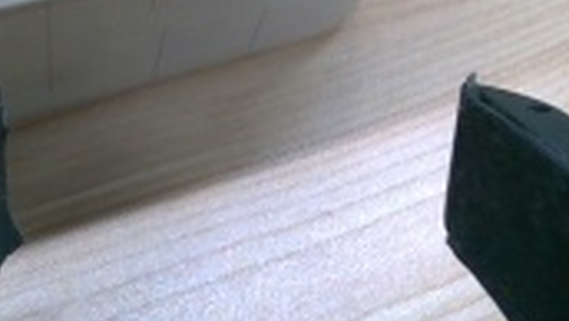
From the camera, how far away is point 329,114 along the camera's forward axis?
17.8 centimetres

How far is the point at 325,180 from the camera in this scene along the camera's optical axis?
0.556ft

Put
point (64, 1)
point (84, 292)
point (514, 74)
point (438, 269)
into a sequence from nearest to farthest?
1. point (64, 1)
2. point (84, 292)
3. point (438, 269)
4. point (514, 74)

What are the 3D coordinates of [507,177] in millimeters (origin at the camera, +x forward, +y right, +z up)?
(94, 27, -2)

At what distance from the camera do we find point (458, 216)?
0.11 metres

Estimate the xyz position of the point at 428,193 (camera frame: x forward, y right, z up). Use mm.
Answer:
(175, 32, -7)

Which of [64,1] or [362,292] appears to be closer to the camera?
[64,1]

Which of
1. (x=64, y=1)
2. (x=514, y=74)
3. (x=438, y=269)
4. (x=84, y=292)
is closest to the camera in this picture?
(x=64, y=1)

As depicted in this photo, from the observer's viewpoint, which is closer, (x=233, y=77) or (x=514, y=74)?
(x=233, y=77)

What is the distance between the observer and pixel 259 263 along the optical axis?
15.6 cm

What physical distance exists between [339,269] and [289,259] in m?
0.01

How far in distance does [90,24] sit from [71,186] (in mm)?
41

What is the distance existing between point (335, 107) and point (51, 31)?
78mm

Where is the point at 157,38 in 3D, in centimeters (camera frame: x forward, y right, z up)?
(14.5, -2.6, 2.5)

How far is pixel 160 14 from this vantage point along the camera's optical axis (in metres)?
0.14

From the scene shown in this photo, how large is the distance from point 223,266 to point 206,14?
5.3cm

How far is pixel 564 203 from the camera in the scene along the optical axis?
3.35 inches

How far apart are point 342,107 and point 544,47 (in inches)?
2.51

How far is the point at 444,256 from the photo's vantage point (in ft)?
0.55

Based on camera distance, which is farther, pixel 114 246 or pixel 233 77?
pixel 233 77

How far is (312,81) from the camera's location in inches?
7.16

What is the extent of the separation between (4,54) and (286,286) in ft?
0.24

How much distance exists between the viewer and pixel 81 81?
0.15 metres
